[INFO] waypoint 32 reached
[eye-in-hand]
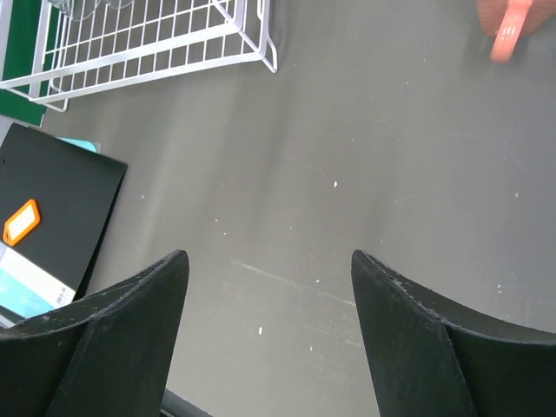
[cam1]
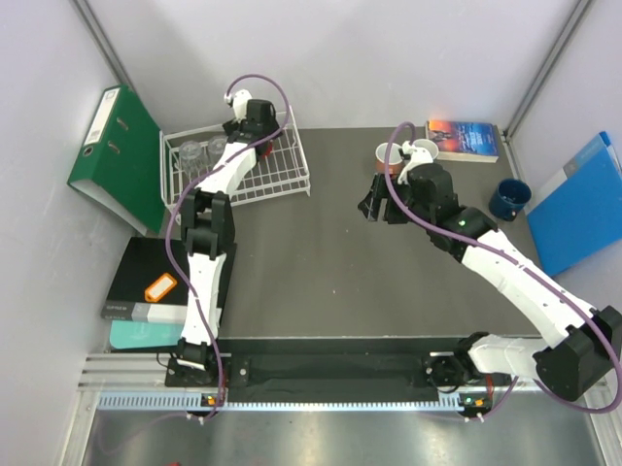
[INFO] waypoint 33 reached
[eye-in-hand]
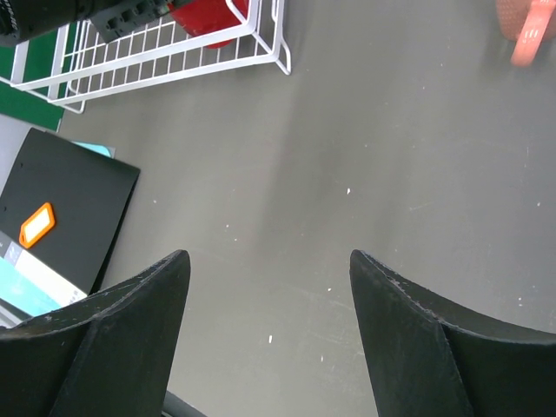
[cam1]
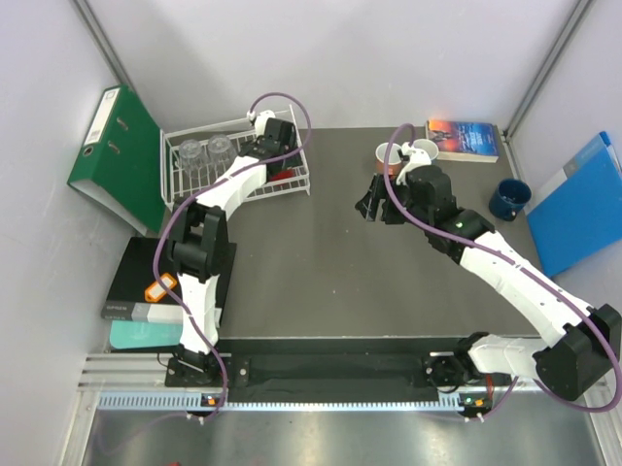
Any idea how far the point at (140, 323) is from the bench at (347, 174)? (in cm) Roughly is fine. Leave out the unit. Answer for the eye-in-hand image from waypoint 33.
30
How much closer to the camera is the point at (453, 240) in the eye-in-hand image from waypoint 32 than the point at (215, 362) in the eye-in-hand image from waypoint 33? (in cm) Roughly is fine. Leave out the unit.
9
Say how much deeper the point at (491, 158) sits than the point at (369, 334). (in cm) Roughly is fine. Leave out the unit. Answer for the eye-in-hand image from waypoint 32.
19
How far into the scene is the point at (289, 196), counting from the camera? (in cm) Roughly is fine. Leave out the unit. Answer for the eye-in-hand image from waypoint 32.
39
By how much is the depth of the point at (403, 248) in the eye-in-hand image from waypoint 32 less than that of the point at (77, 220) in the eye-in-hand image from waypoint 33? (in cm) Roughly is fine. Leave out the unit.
20
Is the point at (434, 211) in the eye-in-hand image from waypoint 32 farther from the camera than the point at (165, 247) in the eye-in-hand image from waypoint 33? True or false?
False.
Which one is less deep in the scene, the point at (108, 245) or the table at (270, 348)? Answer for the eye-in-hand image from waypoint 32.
table at (270, 348)
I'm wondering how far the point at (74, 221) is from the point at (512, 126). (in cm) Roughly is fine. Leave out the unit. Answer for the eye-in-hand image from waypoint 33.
60
